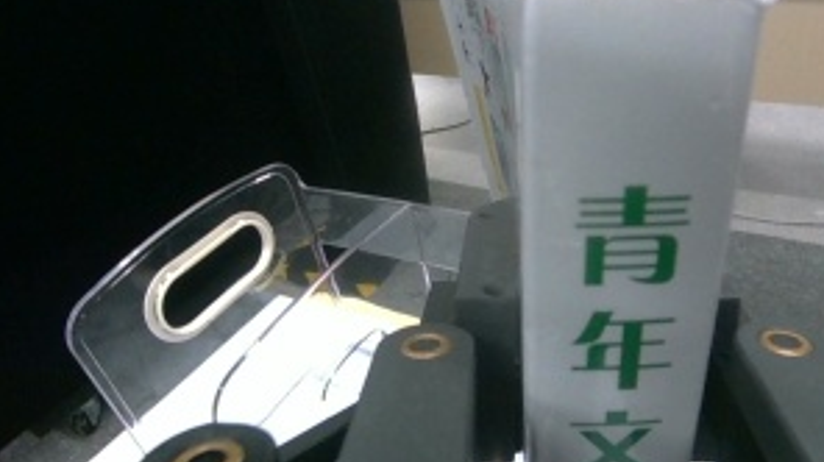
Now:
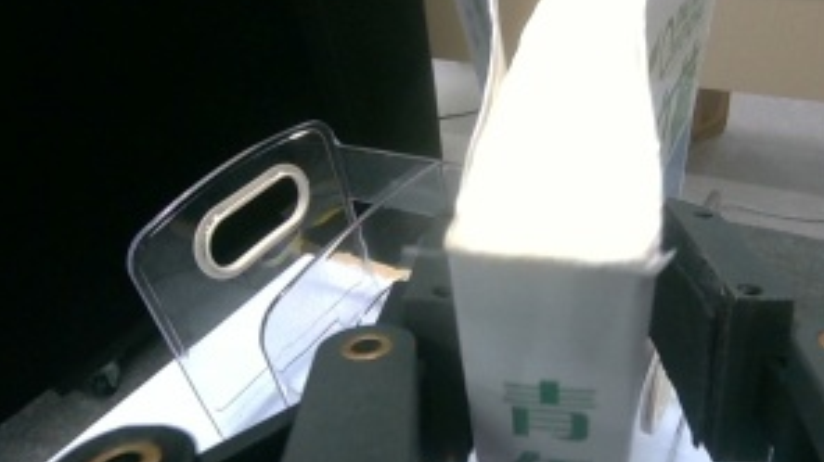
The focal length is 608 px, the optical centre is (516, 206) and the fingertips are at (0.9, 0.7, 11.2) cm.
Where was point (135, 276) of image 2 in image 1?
[74, 349]
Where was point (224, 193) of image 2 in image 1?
[178, 248]
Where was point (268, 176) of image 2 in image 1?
[227, 227]
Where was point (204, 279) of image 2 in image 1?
[156, 343]
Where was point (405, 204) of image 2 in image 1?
[381, 248]
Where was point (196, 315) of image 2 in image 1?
[147, 382]
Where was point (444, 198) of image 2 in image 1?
[422, 241]
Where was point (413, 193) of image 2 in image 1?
[390, 235]
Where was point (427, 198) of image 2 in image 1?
[404, 241]
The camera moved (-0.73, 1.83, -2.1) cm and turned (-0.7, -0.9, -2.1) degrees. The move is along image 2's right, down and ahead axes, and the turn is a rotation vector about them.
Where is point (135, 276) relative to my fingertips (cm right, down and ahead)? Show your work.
Same point in image 1: (74, 349)
Lens distortion: small
With the camera's turn undone = (74, 349) rotated by (0.7, 0.9, 2.1) degrees = (85, 324)
Parallax in x = 85 - 135 = -50 px
Pixels from centre = 85 - 516 = -431 px
Depth = (focal length × move right - pixels from centre × move ahead) / parallax = (608 × (-0.73) - (-431) × (-2.1)) / (-50) = (-443.84 - 905.1) / (-50) = -1348.94 / (-50) = 27.0 cm
Right of the camera ≈ -17.1 cm
Down from the camera ≈ 3.2 cm
Offset = (right, down, depth) - fingertips = (-17.1, 3.2, 27.0) - (0.9, 0.7, 11.2) = (-18.0, 2.5, 15.8) cm
Would the fingertips close on that exact spot? no
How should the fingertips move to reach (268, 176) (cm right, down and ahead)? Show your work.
Same point in image 1: (227, 227)
Lens distortion: small
With the camera's turn undone = (227, 227) rotated by (0.7, 0.9, 2.1) degrees = (238, 209)
Parallax in y = 209 - 176 = 33 px
Pixels from centre = 209 - 206 = 3 px
Depth = (focal length × move down - pixels from centre × move ahead) / parallax = (608 × 1.83 - 3 × (-2.1)) / 33 = (1112.64 - (-6.3)) / 33 = 1118.94 / 33 = 33.9 cm
Right of the camera = (x - centre x) × depth / focal length = (268 - 516) × 33.9 / 608 = -13.8 cm
Down from the camera = (y - centre y) × depth / focal length = (176 - 206) × 33.9 / 608 = -1.7 cm
Offset = (right, down, depth) - fingertips = (-13.8, -1.7, 33.9) - (0.9, 0.7, 11.2) = (-14.7, -2.4, 22.7) cm
Would the fingertips close on that exact spot? no
